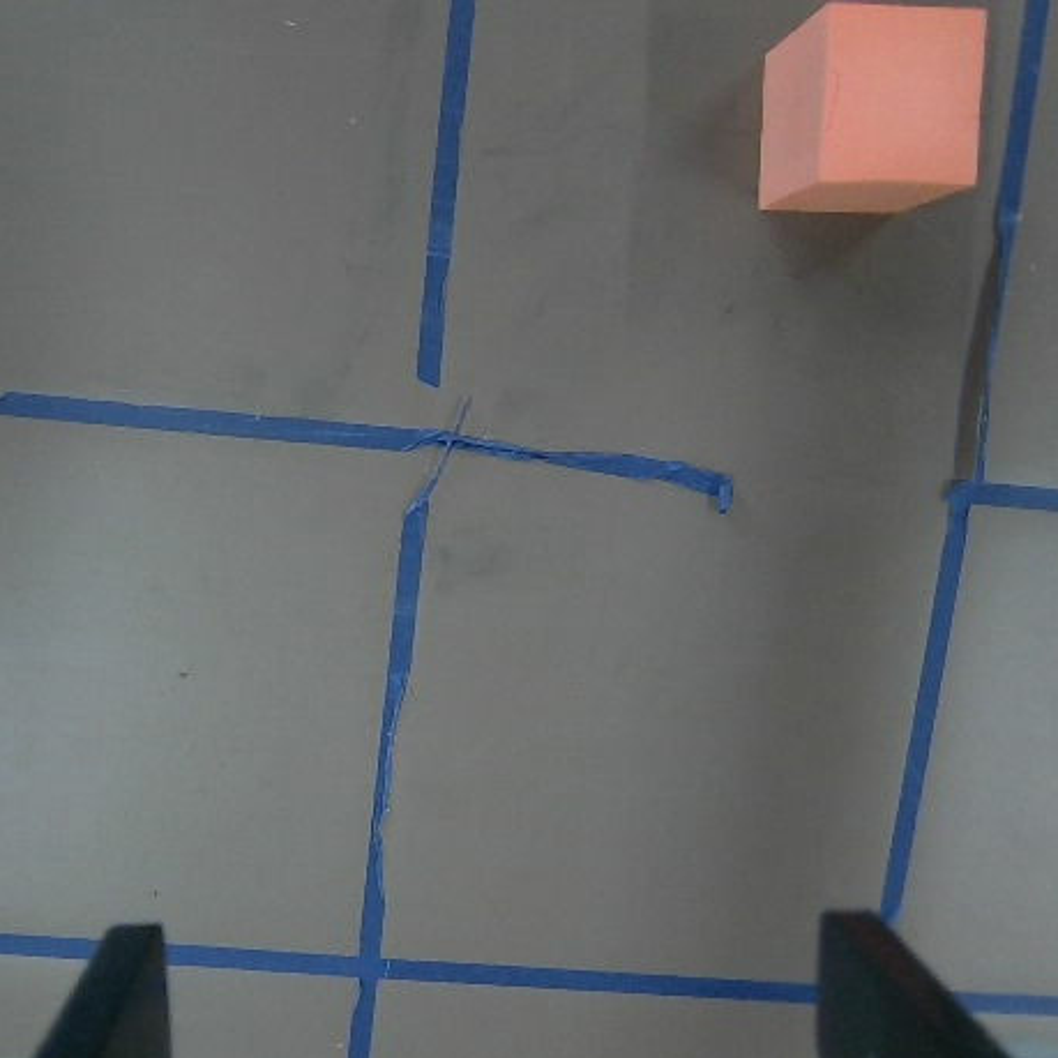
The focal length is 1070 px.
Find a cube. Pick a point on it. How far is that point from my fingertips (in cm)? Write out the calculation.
Where the fingertips would meet: at (484, 939), depth ≈ 16.0 cm
Cube: at (874, 86), depth ≈ 38.3 cm
Ahead = object depth - fingertip depth = 38.3 - 16.0 = 22.3 cm
Right of the fingertips ≈ 15.6 cm
Down from the fingertips ≈ -22.5 cm
Total distance = √(ahead² + right² + down²) = √(22.3² + 15.6² + (-22.5)²) = 35.3 cm
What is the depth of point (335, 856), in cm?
48.1
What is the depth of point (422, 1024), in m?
0.495
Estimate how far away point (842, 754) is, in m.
0.486
